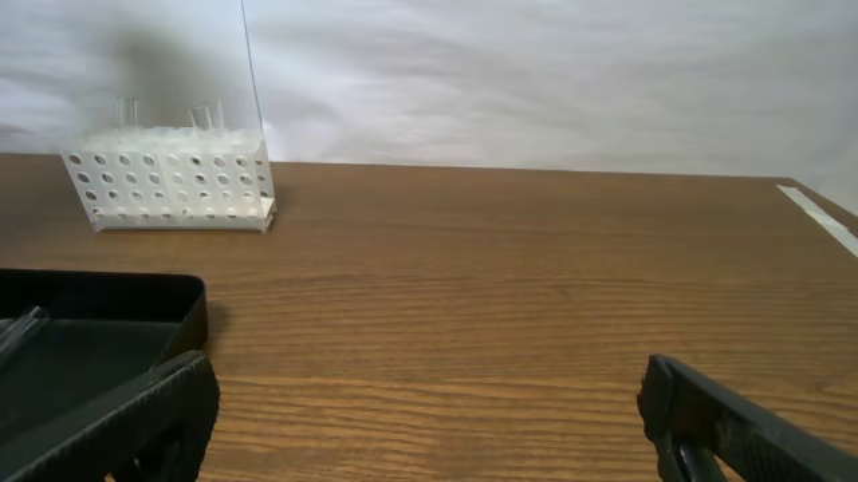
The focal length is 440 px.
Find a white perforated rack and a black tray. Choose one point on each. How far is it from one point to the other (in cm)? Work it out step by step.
White perforated rack: at (165, 178), depth: about 43.0 cm
Black tray: at (126, 316), depth: about 34.0 cm
Offset across the image: about 12.4 cm
Depth offset = 43.0 - 34.0 = 9.0 cm
Total distance = sqrt(offset across the image^2 + depth offset^2) = sqrt(12.4^2 + 9.0^2) = 15.3 cm
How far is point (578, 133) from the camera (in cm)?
60.7
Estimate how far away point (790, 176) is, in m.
0.645
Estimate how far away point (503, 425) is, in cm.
27.8
